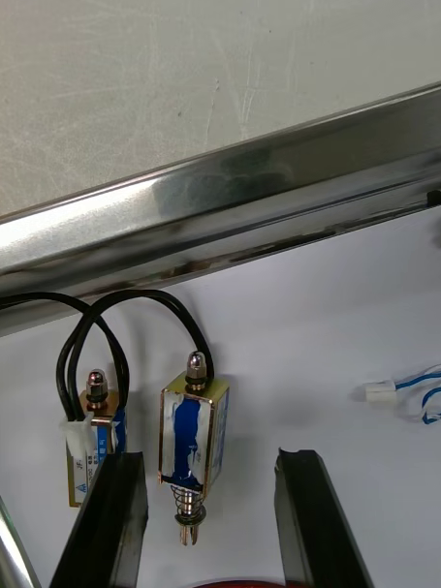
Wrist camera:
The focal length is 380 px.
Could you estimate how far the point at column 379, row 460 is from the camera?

Depth: 0.12 m.

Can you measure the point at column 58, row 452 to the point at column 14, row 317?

0.05 m

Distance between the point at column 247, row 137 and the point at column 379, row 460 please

That's roughly 0.10 m.

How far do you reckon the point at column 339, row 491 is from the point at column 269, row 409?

Roughly 0.04 m in a straight line.

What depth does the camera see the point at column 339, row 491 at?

I'd estimate 0.12 m.

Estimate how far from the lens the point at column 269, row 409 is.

The depth is 0.12 m.

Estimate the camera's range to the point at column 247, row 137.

Estimated at 0.10 m.

